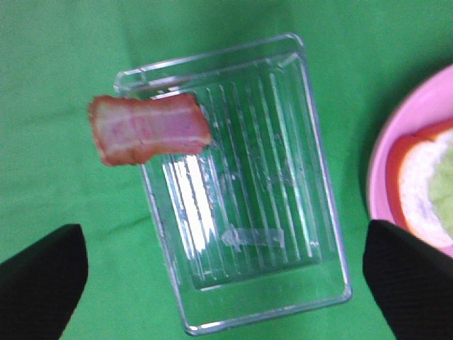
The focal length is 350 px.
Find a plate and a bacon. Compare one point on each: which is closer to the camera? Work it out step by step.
Plate: at (428, 105), depth ≈ 28.6 cm
Bacon: at (134, 130), depth ≈ 24.6 cm
Comparison: 24.6 < 28.6
Answer: bacon
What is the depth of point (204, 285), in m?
0.316
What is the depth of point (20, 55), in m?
0.280
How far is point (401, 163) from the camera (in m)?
0.282
